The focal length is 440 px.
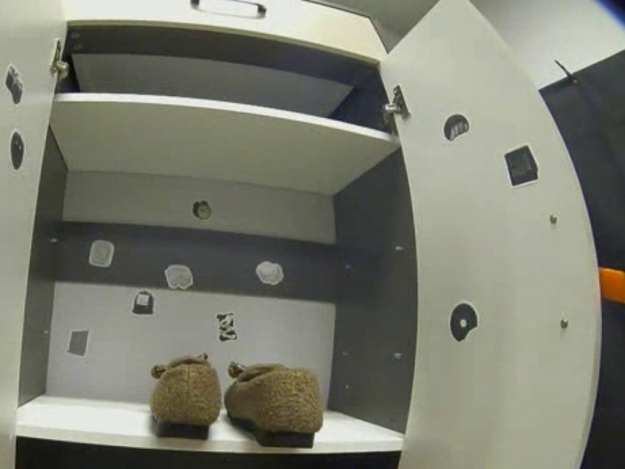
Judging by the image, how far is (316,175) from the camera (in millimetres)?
771

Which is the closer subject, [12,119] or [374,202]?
[12,119]

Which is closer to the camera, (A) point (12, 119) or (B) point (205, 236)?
(A) point (12, 119)

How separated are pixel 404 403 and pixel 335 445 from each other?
0.477 ft

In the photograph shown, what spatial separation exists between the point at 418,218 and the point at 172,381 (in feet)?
1.341

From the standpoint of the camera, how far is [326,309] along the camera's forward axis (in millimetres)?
815

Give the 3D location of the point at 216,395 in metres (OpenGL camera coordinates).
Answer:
(-0.095, -0.192, -0.424)

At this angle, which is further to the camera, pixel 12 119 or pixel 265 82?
pixel 265 82

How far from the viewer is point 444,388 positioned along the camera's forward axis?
19.82 inches

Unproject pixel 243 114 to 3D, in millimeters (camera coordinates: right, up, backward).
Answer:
(-76, 179, -559)

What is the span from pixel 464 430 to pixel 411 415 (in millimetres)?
114

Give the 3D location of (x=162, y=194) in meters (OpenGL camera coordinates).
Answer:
(-0.255, 0.083, -0.725)

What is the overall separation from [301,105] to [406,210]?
29.0 cm

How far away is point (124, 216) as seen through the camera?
2.261 feet

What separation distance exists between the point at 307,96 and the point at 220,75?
160 mm

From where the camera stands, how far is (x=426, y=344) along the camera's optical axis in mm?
558

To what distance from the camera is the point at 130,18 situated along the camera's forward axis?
0.513 m

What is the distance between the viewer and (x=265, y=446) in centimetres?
41.2

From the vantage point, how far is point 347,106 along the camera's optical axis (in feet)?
2.531

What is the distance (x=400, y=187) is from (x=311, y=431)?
416 millimetres

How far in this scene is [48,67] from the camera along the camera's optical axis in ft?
1.384
